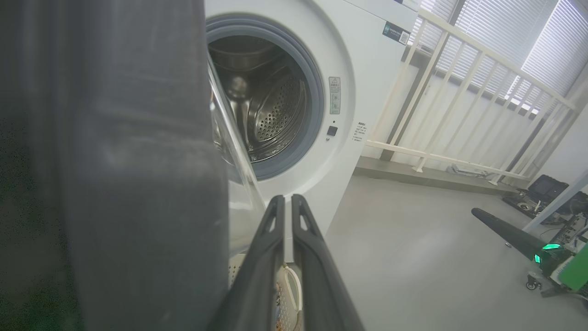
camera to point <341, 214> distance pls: Looking through the camera, point <341, 214> is about 1.06 m away.
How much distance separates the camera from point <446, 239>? Seen from the camera, point <446, 239> lies at a depth of 1.09 m.
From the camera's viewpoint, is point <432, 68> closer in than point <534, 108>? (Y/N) Y.
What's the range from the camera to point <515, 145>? The image puts point <515, 145> at a depth of 1.68 m.
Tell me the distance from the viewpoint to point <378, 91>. Seen from the camera, point <378, 91> lies at a depth of 0.50 m.
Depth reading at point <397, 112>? Relative to the camera, point <397, 112> sits at a depth of 1.52 m.
